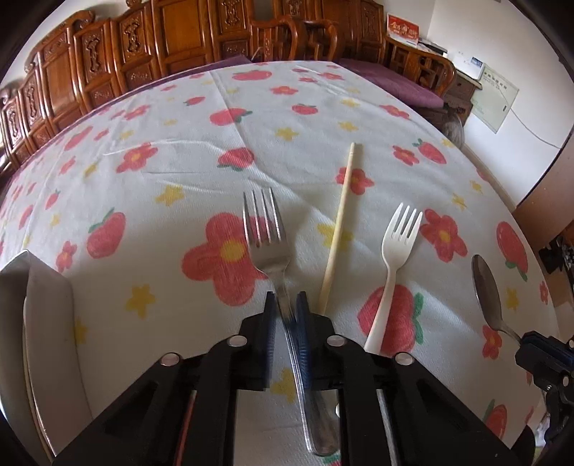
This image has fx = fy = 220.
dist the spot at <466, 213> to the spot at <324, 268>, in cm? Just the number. 18.2
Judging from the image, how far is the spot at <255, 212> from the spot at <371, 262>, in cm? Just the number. 9.2
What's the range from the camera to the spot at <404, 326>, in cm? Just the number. 12.4
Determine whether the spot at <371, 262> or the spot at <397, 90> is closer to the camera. spot at <371, 262>
